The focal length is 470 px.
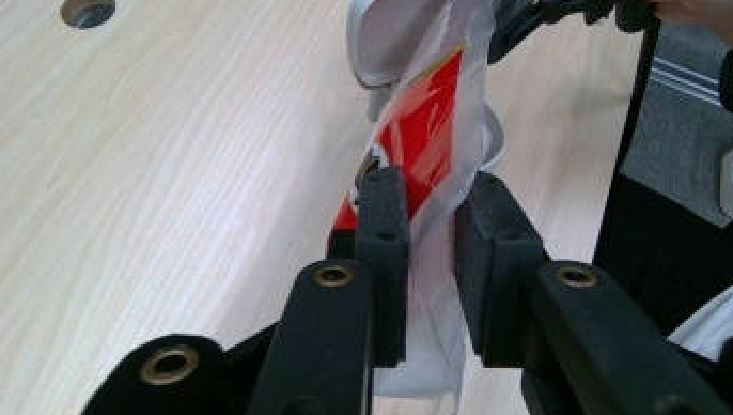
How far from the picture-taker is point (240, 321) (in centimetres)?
34.8

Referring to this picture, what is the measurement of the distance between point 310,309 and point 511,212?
0.150 ft

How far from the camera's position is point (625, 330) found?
0.061 metres

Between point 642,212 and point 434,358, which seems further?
point 642,212

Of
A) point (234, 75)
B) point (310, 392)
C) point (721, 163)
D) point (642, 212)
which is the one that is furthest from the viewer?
point (721, 163)

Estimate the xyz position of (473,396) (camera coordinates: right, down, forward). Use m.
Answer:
(0.077, 0.136, 0.330)

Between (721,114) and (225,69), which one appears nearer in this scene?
(225,69)

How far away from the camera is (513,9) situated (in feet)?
0.793

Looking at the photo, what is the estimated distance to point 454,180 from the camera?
10.2cm

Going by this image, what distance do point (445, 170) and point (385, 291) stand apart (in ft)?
0.117

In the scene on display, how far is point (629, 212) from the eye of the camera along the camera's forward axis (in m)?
0.474

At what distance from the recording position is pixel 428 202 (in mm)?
107

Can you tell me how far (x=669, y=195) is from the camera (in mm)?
1072

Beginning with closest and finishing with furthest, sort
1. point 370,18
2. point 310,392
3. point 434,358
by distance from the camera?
point 310,392, point 434,358, point 370,18

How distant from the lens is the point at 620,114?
427mm

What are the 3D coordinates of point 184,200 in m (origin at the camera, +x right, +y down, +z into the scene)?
(-0.146, -0.006, 0.385)

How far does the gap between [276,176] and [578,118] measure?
282 millimetres

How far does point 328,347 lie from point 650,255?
0.487 m

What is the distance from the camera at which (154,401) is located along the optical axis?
0.183 ft

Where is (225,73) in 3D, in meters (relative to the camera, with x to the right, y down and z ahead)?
(-0.128, -0.123, 0.434)

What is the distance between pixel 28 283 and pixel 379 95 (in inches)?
11.58
